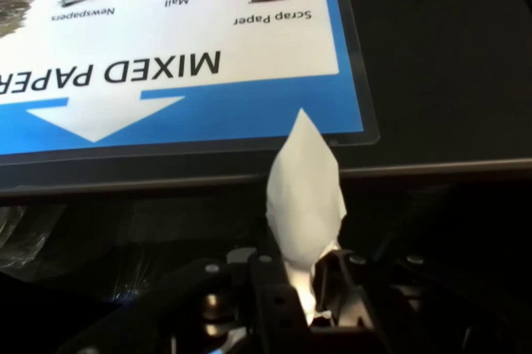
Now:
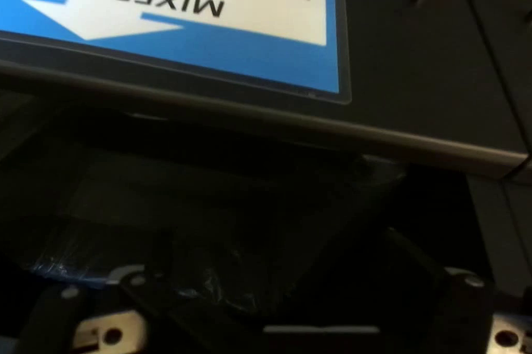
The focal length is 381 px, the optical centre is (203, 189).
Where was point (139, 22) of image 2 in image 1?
[140, 104]
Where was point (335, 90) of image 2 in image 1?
[359, 128]
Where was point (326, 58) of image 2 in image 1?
[341, 90]
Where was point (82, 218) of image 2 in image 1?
[143, 241]
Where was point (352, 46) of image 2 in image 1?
[369, 63]
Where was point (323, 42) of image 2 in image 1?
[335, 69]
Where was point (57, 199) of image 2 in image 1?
[115, 232]
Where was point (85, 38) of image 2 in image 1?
[93, 140]
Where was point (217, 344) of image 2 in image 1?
on the gripper
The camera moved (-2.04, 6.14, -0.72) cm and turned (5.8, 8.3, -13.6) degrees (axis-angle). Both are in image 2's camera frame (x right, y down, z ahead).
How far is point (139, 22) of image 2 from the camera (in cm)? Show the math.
Same point in image 1: (140, 104)
Lens distortion: small
With the camera's turn undone = (140, 104) rotated by (-5.8, -8.3, 13.6) degrees = (102, 122)
Disparity in y = 122 - 22 = 100 px
Pixels from centre = 122 - 189 = -67 px
Depth = (focal length × move down - pixels from centre × move ahead) / disparity = (381 × 6.14 - (-67) × (-0.72)) / 100 = (2339.34 - 48.24) / 100 = 2291.1 / 100 = 22.9 cm
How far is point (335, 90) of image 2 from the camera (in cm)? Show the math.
Same point in image 1: (359, 128)
Lens distortion: small
With the camera's turn undone = (359, 128) rotated by (-5.8, -8.3, 13.6) degrees = (302, 199)
Disparity in y = 199 - 90 = 109 px
Pixels from centre = 199 - 189 = 10 px
Depth = (focal length × move down - pixels from centre × move ahead) / disparity = (381 × 6.14 - 10 × (-0.72)) / 109 = (2339.34 - (-7.2)) / 109 = 2346.54 / 109 = 21.5 cm
